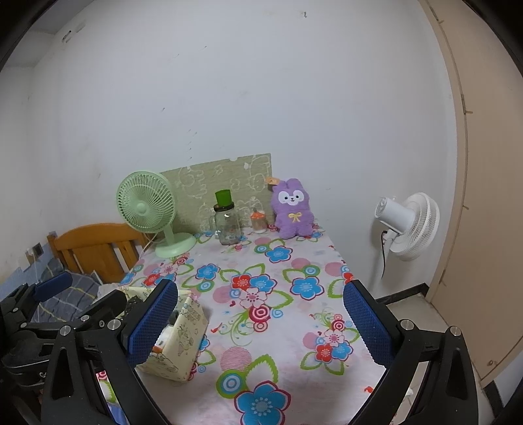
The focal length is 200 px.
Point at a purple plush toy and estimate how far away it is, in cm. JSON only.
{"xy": [289, 202], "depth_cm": 68.7}
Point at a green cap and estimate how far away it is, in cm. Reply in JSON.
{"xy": [224, 198], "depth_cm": 65.2}
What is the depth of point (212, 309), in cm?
42.7
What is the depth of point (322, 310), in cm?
38.1
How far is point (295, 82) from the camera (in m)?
0.612
